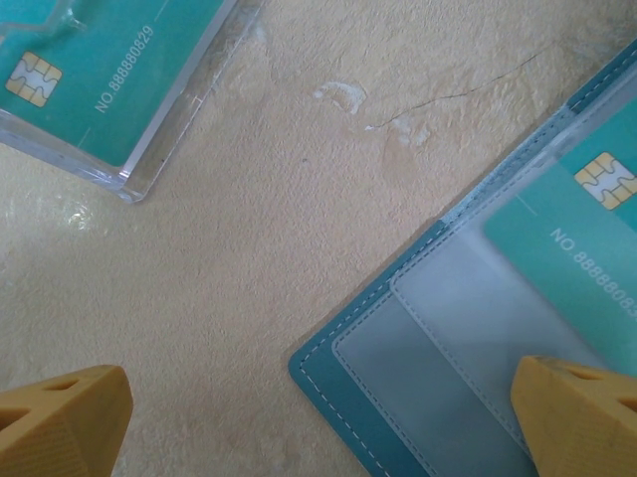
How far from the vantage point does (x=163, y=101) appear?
115 mm

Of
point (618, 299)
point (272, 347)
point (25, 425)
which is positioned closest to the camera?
point (25, 425)

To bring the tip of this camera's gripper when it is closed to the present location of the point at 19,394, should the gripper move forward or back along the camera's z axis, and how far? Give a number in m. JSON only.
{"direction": "back", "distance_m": 0.017}

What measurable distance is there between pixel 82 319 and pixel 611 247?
0.149 m

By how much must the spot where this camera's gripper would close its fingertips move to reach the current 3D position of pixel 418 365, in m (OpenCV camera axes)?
(0.026, -0.001, 0.005)

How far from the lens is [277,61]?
0.119 meters

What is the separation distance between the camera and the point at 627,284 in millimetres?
89

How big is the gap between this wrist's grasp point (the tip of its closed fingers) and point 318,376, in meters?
0.010

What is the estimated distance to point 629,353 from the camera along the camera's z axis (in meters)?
0.088

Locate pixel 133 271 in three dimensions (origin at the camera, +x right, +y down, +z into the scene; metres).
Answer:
(-0.056, 0.011, 0.120)

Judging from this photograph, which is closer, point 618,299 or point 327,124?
point 618,299

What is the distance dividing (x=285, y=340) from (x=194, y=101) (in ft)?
0.258

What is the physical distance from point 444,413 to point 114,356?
97 mm

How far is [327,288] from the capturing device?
109 mm

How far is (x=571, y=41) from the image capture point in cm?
10.4

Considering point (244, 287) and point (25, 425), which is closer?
point (25, 425)

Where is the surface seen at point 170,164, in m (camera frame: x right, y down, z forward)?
(-0.045, -0.023, 0.122)

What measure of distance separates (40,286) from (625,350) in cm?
16.6

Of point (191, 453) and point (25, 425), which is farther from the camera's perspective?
point (191, 453)

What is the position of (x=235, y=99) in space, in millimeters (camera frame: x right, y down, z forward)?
(-25, -42, 120)

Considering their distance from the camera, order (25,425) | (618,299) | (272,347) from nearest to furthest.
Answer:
(25,425), (618,299), (272,347)

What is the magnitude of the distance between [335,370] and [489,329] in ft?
0.131

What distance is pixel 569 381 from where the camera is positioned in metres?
0.076

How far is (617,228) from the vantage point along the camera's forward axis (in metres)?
0.090

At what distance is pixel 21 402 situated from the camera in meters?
0.073

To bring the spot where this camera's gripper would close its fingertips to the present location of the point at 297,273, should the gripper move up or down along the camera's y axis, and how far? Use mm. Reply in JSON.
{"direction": "up", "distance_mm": 23}

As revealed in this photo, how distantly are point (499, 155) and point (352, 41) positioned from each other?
54 mm
